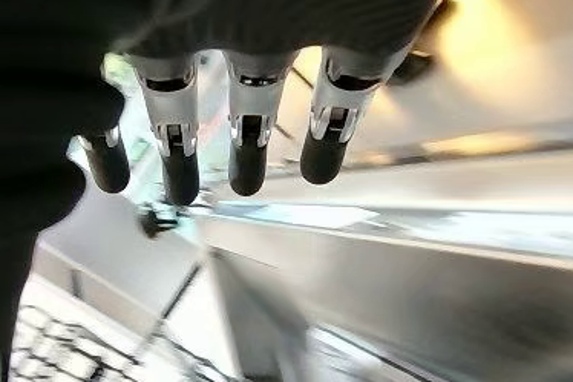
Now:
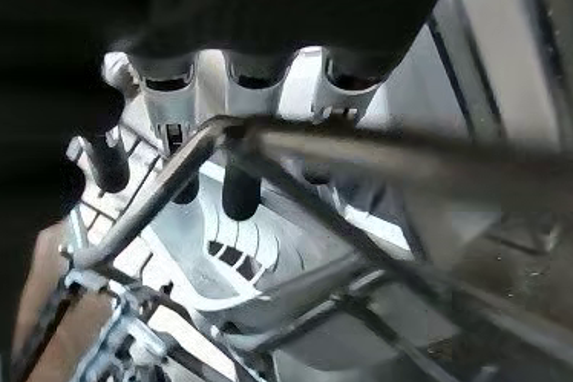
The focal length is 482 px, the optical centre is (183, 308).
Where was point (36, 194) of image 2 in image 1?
on the gripper
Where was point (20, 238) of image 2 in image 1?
on the gripper
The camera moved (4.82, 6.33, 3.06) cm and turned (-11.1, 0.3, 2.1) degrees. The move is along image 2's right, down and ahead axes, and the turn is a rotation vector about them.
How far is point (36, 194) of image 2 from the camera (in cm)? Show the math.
Match in image 1: it moves with the camera, so can't triangulate
Depth by eye ≈ 5.8 cm
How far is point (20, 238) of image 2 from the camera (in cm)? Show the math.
Match in image 1: it moves with the camera, so can't triangulate
Depth by eye ≈ 5.9 cm
